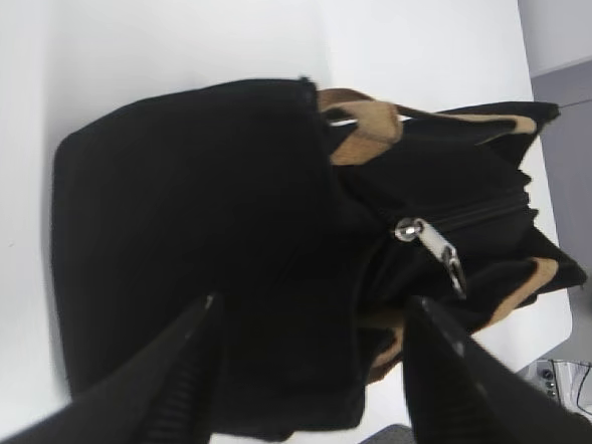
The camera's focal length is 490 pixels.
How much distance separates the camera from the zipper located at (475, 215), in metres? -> 0.23 metres
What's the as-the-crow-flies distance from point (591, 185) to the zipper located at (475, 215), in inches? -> 47 inches
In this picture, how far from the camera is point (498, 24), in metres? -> 0.67 metres
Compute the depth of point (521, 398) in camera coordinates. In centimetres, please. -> 8 centimetres
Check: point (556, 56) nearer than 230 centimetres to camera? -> yes
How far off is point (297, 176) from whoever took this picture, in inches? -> 7 inches
